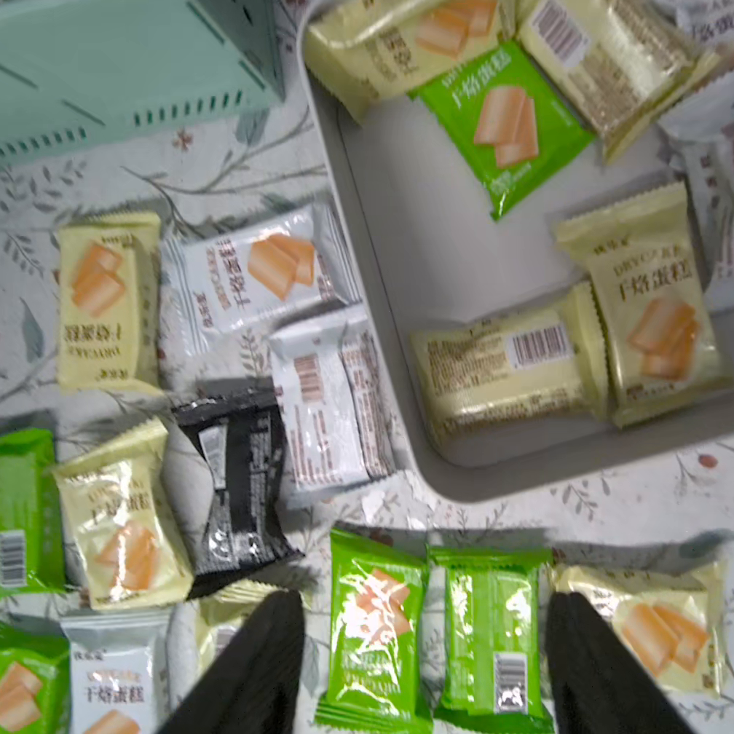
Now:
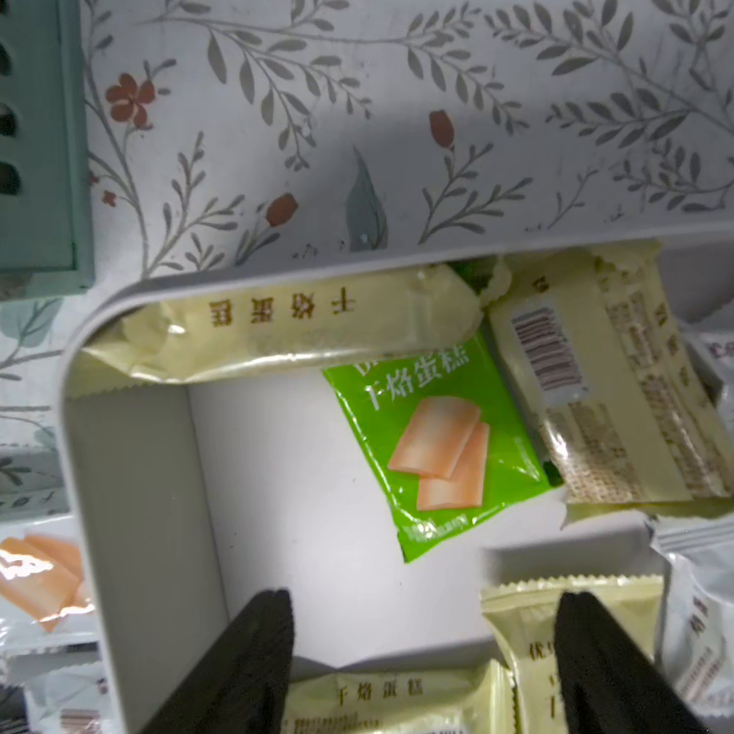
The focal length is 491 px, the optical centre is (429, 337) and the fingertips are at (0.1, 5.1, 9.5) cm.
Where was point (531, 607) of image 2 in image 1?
[593, 230]
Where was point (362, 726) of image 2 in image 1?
[487, 333]
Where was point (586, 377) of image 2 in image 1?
[584, 32]
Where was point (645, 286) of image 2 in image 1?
out of view
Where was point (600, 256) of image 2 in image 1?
out of view
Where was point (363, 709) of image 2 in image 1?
[486, 328]
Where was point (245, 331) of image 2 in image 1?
[381, 4]
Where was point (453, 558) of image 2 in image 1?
[533, 221]
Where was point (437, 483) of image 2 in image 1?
[507, 147]
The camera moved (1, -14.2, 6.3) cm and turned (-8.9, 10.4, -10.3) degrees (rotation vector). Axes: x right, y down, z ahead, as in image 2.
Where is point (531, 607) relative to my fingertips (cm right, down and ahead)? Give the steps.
Match in image 1: (593, 230)
Lens distortion: small
Without the rotation = (593, 230) rotated by (8.9, -10.4, 10.3) degrees = (527, 178)
Shift in y = 178 - 607 = -429 px
Pixels from centre = 178 - 337 = -159 px
Depth = (focal length × move down - pixels from centre × move ahead) / shift = (491 × (-14.2) - (-159) × 6.3) / (-429) = (-6972.2 - (-1001.7)) / (-429) = -5970.5 / (-429) = 13.9 cm
Right of the camera ≈ 2.9 cm
Down from the camera ≈ 7.2 cm
Offset = (right, down, depth) - fingertips = (2.9, 7.2, 13.9) - (0.1, 5.1, 9.5) = (2.8, 2.1, 4.4) cm
Between the fingers? no
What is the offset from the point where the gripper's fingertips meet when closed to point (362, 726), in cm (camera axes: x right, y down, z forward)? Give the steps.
Match in image 1: (487, 333)
Lens distortion: small
Without the rotation = (487, 333) rotated by (8.9, -10.4, 10.3) degrees = (405, 259)
Shift in y = 259 - 726 = -467 px
Pixels from centre = 259 - 337 = -78 px
Depth = (focal length × move down - pixels from centre × move ahead) / shift = (491 × (-14.2) - (-78) × 6.3) / (-467) = (-6972.2 - (-491.4)) / (-467) = -6480.8 / (-467) = 13.9 cm
Right of the camera ≈ -1.9 cm
Down from the camera ≈ 10.3 cm
Offset = (right, down, depth) - fingertips = (-1.9, 10.3, 13.9) - (0.1, 5.1, 9.5) = (-2.0, 5.2, 4.4) cm
Between the fingers? no
